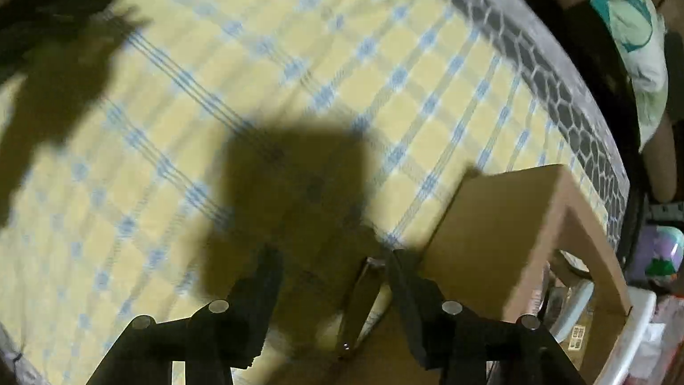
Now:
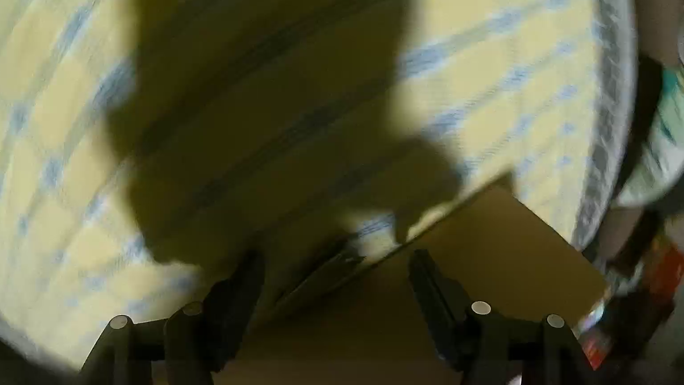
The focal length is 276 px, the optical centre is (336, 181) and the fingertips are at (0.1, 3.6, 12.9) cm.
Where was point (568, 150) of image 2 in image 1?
[523, 126]
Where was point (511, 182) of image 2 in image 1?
[480, 173]
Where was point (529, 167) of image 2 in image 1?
[490, 157]
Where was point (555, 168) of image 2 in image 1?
[519, 145]
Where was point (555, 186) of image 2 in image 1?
[531, 158]
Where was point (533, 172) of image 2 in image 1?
[497, 158]
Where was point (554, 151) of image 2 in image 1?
[508, 134]
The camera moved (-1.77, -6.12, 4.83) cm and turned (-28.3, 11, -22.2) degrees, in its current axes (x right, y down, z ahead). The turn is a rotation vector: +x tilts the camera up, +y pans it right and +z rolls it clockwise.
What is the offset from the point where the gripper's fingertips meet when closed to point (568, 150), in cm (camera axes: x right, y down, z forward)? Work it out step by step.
Match in image 1: (523, 126)
Lens distortion: too large to triangulate
Estimated depth ≈ 14.3 cm
Right of the camera ≈ 16.5 cm
Down from the camera ≈ -2.2 cm
Offset = (right, down, depth) - fingertips = (16.5, -2.2, 14.3) - (0.1, 3.6, 12.9) = (16.4, -5.8, 1.4) cm
Between the fingers? no
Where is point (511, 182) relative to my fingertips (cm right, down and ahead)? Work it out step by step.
Match in image 1: (480, 173)
Lens distortion: too large to triangulate
Estimated depth ≈ 13.5 cm
Right of the camera ≈ 10.1 cm
Down from the camera ≈ 0.0 cm
Offset = (right, down, depth) - fingertips = (10.1, 0.0, 13.5) - (0.1, 3.6, 12.9) = (10.0, -3.6, 0.6) cm
Between the fingers? no
